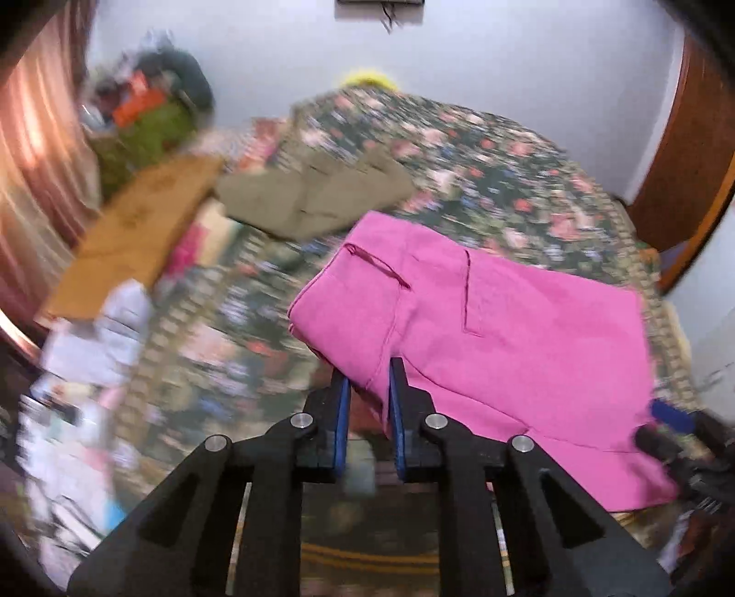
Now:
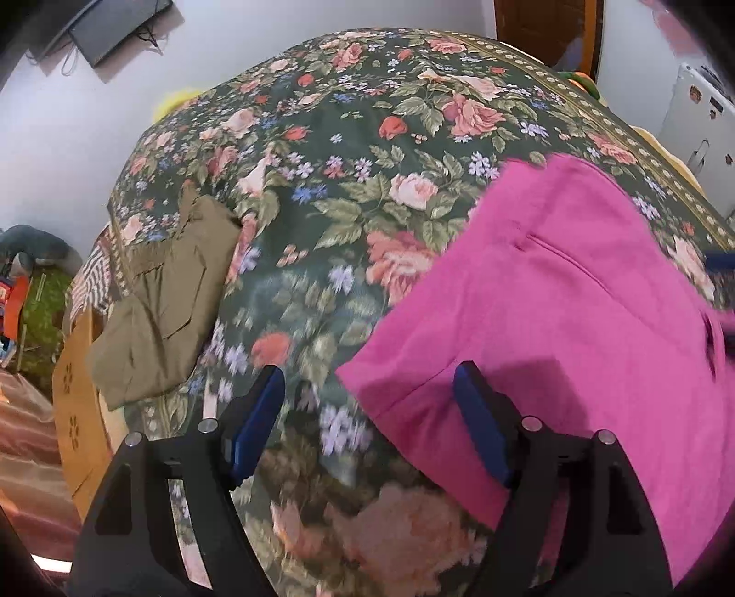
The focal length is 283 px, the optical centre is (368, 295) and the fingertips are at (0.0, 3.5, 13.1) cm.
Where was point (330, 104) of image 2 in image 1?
[498, 170]
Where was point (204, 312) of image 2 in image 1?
[350, 219]
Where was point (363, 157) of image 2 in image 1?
[500, 208]
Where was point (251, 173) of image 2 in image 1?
[440, 173]
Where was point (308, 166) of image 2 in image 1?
[474, 192]
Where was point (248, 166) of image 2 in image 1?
[438, 167]
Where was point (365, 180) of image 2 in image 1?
[496, 218]
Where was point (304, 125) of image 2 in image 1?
[481, 172]
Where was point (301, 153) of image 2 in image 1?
[475, 184]
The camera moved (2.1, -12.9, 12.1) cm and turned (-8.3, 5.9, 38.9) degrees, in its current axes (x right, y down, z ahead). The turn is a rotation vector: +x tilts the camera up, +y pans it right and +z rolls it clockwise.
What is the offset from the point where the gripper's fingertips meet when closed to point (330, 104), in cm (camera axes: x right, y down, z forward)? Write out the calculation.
Match in image 1: (498, 170)
Lens distortion: too large to triangulate
Depth ≈ 22.9 cm
Right of the camera ≈ -3.8 cm
Down from the camera ≈ -18.8 cm
From the fingertips = (right, down, depth) - fingertips = (-3.8, -18.8, 22.9) - (0.0, 3.5, 13.1) = (-3.8, -22.3, 9.8) cm
Between the fingers? no
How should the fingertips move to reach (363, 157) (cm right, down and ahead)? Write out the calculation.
Match in image 1: (500, 208)
Lens distortion: too large to triangulate
Depth ≈ 20.6 cm
Right of the camera ≈ -0.5 cm
Down from the camera ≈ -11.0 cm
From the fingertips = (right, down, depth) - fingertips = (-0.5, -11.0, 20.6) - (0.0, 3.5, 13.1) = (-0.5, -14.5, 7.5) cm
Between the fingers? no
